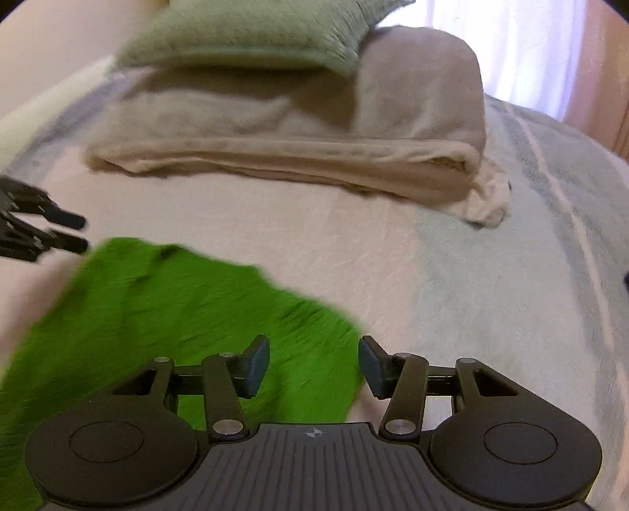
Give a pixel on a pale green pillow, and its distance along the optical axis in inches. If something is missing from the image, reply "unknown". 251,31, 9.6 inches
Could you estimate how far the point at 317,380 is from the camera, in inches? 6.9 inches
Find a bed. Give the pixel, then the depth in inches. If something is missing from the image, reply "unknown". 354,244, 9.9 inches
